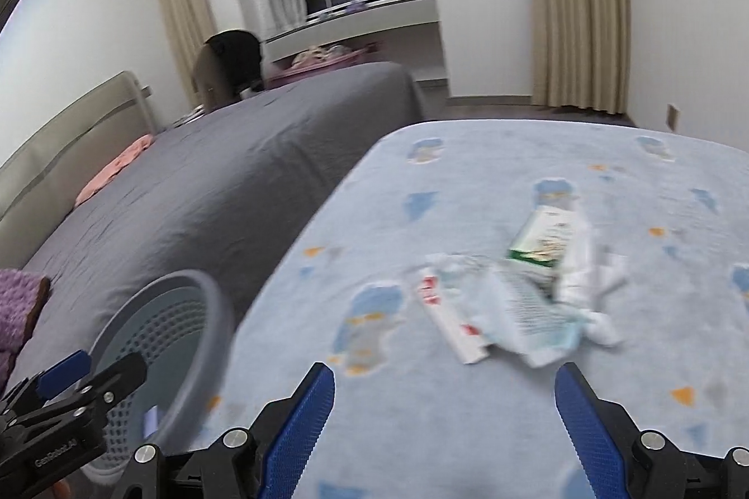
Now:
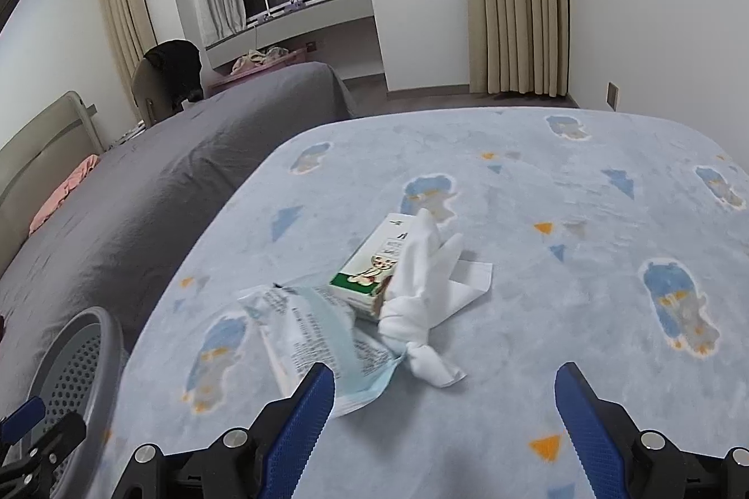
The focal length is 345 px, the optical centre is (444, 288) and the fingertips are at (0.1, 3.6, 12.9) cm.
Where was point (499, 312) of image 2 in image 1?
[636, 294]
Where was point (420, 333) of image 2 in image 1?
[590, 303]
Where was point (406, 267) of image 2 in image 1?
[578, 248]
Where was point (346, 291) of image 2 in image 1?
[524, 264]
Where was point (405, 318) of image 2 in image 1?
[583, 289]
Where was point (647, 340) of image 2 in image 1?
[739, 322]
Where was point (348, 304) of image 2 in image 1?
[525, 275]
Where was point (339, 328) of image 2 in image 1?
[526, 294]
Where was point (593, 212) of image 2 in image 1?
[689, 222]
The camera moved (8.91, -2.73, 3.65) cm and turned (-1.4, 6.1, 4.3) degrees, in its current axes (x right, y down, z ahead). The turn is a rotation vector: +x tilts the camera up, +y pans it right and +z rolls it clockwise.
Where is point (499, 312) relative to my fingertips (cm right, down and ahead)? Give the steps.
In image 1: (636, 294)
Lens distortion: too large to triangulate
Depth ≈ 21.8 cm
Right of the camera = (x − centre x) × depth / focal length = (499 − 444) × 21.8 / 345 = 3.5 cm
Down from the camera = (y − centre y) × depth / focal length = (312 − 288) × 21.8 / 345 = 1.5 cm
Offset = (right, down, depth) − fingertips = (3.5, 1.5, 21.8) − (0.1, 3.6, 12.9) = (3.4, -2.1, 8.9) cm
Between the fingers? no
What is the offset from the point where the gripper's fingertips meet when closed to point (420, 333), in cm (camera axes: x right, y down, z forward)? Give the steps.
In image 1: (590, 303)
Lens distortion: too large to triangulate
Depth ≈ 19.1 cm
Right of the camera = (x − centre x) × depth / focal length = (420 − 444) × 19.1 / 345 = -1.3 cm
Down from the camera = (y − centre y) × depth / focal length = (333 − 288) × 19.1 / 345 = 2.5 cm
Offset = (right, down, depth) − fingertips = (-1.3, 2.5, 19.1) − (0.1, 3.6, 12.9) = (-1.4, -1.1, 6.2) cm
Between the fingers? no
